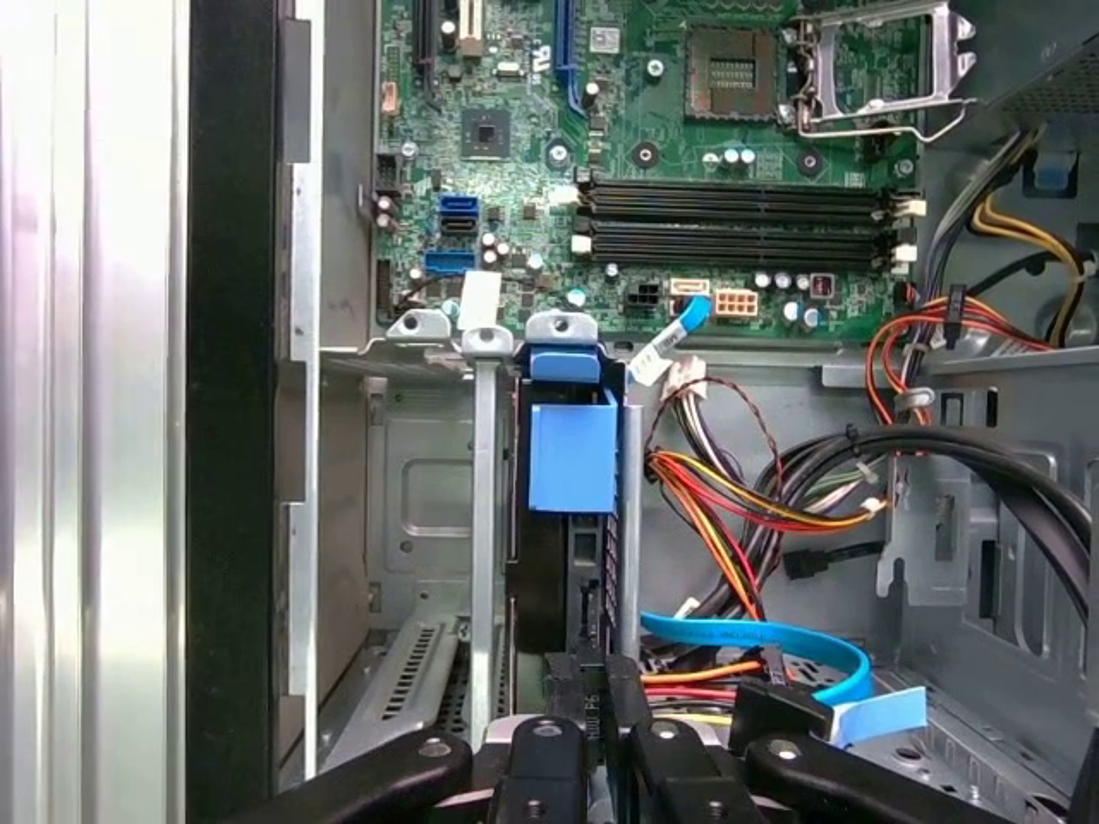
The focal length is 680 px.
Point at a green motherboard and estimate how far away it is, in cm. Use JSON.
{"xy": [490, 115], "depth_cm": 30.3}
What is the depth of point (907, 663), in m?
0.315
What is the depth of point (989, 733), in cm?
25.2
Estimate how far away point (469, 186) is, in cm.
30.4
